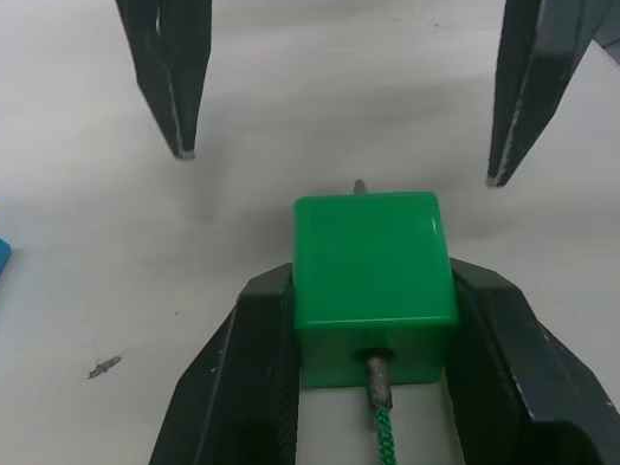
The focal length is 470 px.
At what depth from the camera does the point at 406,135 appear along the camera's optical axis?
0.456 ft

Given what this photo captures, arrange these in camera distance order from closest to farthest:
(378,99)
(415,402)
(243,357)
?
(243,357), (415,402), (378,99)

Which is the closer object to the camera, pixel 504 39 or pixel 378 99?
pixel 504 39

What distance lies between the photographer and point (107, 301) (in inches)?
4.54

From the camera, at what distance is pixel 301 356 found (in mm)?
81

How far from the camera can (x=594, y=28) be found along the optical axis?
0.077m

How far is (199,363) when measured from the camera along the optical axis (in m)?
0.068

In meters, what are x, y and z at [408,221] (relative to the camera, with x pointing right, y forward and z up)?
(0.018, 0.086, 0.002)

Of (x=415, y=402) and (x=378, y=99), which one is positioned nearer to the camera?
(x=415, y=402)

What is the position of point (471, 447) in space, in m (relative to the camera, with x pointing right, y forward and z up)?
(0.025, 0.071, -0.034)

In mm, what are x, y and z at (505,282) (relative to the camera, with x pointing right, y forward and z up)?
(33, 78, -8)

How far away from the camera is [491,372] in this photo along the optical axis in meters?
0.063

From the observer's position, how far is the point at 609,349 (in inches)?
3.68

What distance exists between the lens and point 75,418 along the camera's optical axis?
0.319ft

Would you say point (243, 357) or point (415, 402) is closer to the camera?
point (243, 357)

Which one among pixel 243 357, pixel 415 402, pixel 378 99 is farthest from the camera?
pixel 378 99

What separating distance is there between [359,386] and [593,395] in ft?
0.146

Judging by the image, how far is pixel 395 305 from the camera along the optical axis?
7.7 cm

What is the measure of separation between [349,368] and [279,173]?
6.7 cm

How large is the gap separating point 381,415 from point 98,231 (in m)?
0.091

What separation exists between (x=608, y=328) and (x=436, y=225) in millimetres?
47

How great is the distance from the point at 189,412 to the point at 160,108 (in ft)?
0.217

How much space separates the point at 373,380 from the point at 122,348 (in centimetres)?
5.9
